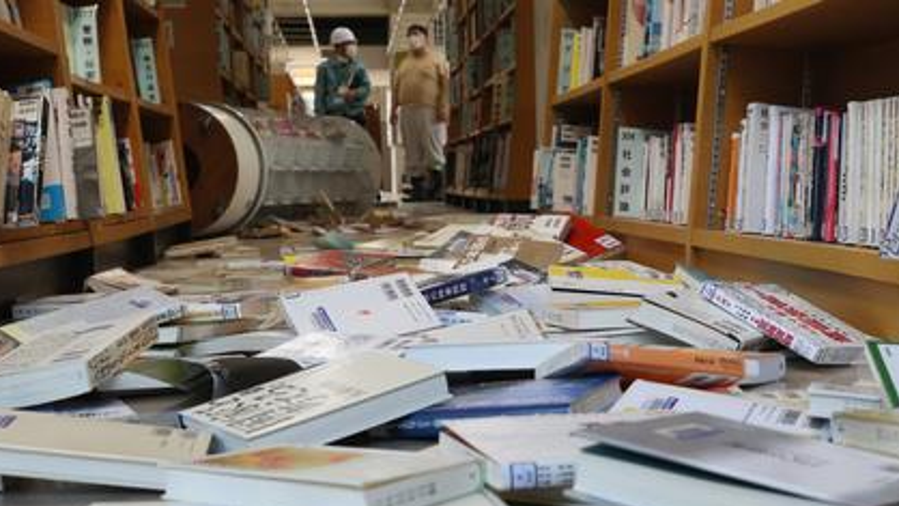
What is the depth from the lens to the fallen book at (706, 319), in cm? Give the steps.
Edge pixels: (642, 298), (765, 341)
Real size across the view ≈ 19.8 cm
Size in pixels = √((765 − 642)² + (341 − 298)²) = 130 px
Focal length ≈ 1030 px
Distance = focal length × real size / size in pixels = 1030 × 19.8 / 130 = 156.9 cm
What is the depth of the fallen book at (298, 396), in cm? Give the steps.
Edge pixels: (212, 447), (440, 369)
Real size across the view ≈ 25.7 cm
Size in pixels = √((440 − 212)² + (447 − 369)²) = 241 px
Distance = focal length × real size / size in pixels = 1030 × 25.7 / 241 = 109.8 cm
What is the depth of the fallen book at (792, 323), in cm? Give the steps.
Edge pixels: (707, 279), (854, 364)
Real size across the view ≈ 26.1 cm
Size in pixels = √((854 − 707)² + (364 − 279)²) = 170 px
Distance = focal length × real size / size in pixels = 1030 × 26.1 / 170 = 158.1 cm
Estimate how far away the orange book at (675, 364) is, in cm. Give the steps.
Edge pixels: (588, 361), (784, 372)
Real size across the view ≈ 25.0 cm
Size in pixels = √((784 − 588)² + (372 − 361)²) = 196 px
Distance = focal length × real size / size in pixels = 1030 × 25.0 / 196 = 131.4 cm
